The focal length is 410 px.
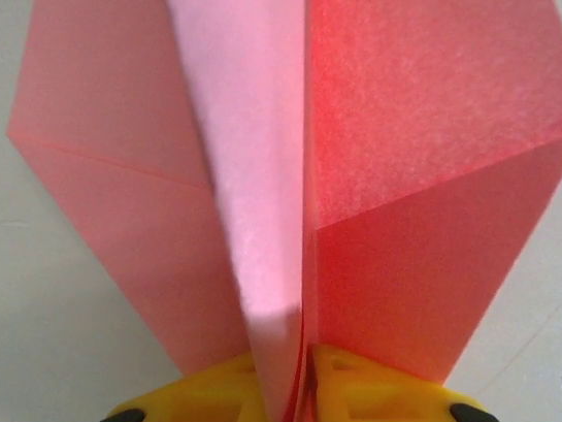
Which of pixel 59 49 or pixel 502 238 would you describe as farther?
pixel 502 238

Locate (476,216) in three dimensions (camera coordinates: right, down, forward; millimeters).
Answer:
(44, 1, 90)

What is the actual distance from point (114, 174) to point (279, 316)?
0.04 m

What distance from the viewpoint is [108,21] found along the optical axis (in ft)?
0.23

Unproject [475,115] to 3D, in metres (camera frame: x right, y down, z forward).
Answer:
(0.041, -0.020, 0.084)

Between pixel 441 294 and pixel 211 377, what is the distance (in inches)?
2.20

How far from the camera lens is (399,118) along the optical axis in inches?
3.22

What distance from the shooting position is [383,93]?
0.08 meters

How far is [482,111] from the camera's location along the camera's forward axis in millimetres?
84

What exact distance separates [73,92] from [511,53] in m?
0.09

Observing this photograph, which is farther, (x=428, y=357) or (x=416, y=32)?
(x=428, y=357)

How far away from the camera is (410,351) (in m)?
0.10

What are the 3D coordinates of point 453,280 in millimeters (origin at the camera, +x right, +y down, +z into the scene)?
(41, 16, 95)

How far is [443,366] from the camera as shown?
10.1 cm

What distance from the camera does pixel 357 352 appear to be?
9.3 centimetres

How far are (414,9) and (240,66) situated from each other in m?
0.04

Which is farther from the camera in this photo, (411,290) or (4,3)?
(411,290)

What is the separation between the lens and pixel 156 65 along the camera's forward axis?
7.4cm

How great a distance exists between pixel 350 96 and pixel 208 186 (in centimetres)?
3.3

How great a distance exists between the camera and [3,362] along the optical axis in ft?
0.29

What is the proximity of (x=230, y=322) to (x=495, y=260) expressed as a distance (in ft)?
0.21
